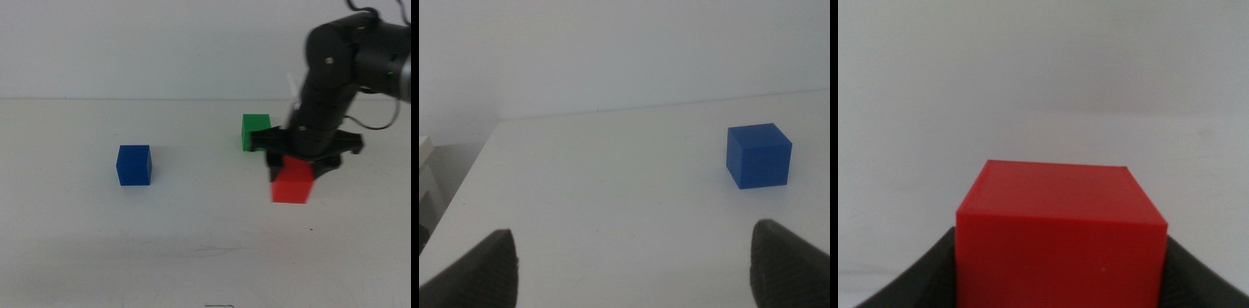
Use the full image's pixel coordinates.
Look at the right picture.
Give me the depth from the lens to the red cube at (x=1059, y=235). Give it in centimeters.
roughly 9.8 centimeters
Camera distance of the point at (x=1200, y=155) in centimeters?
roughly 21.1 centimeters
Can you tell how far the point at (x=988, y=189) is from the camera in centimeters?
roughly 11.1 centimeters
